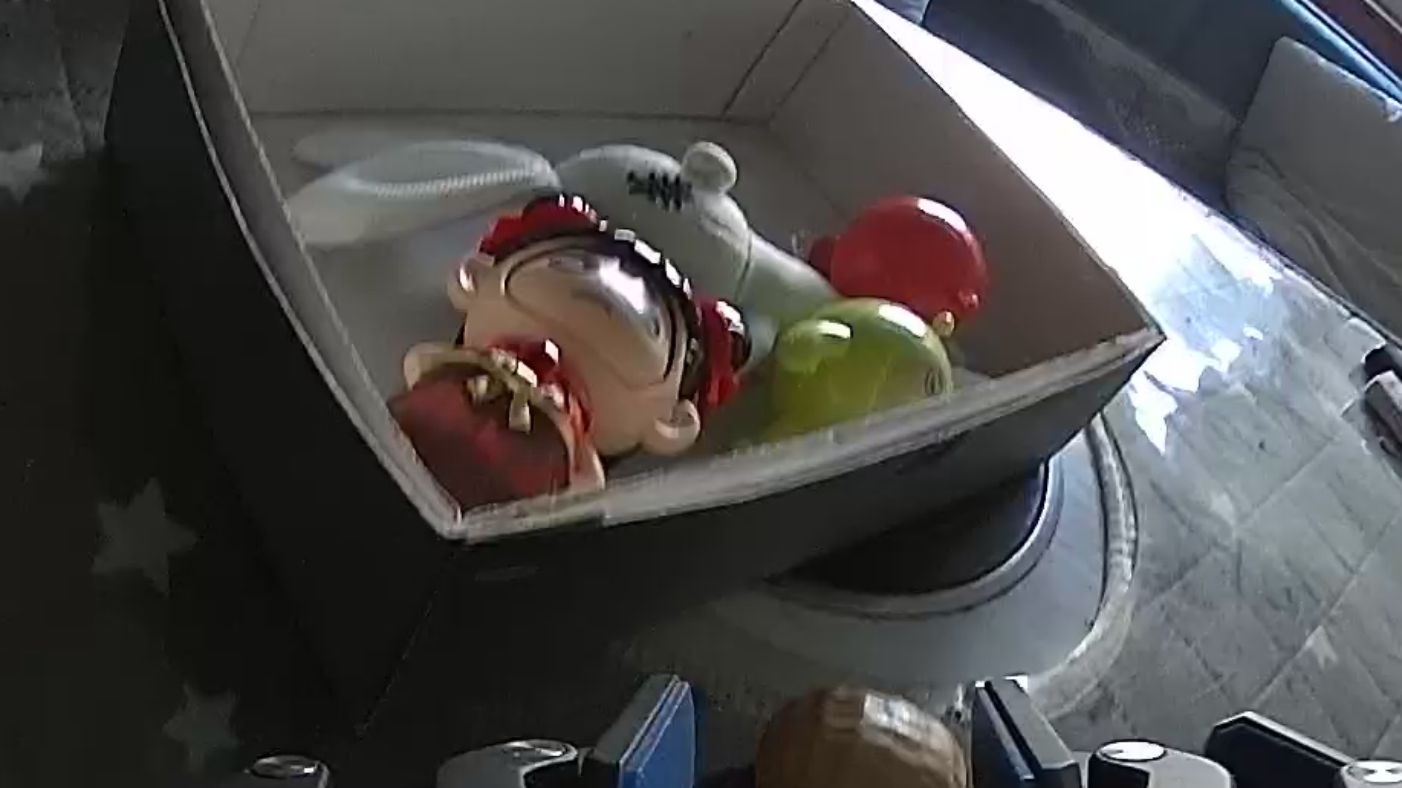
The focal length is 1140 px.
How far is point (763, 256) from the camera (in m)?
0.323
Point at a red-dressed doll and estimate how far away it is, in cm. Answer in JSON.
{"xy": [569, 349], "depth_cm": 24.4}
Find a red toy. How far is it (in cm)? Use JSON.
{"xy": [905, 257], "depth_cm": 34.3}
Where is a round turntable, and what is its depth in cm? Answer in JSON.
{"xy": [982, 563], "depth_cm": 35.8}
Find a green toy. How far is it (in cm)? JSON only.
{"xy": [860, 364], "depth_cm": 28.9}
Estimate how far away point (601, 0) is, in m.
0.350
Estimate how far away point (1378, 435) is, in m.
0.653
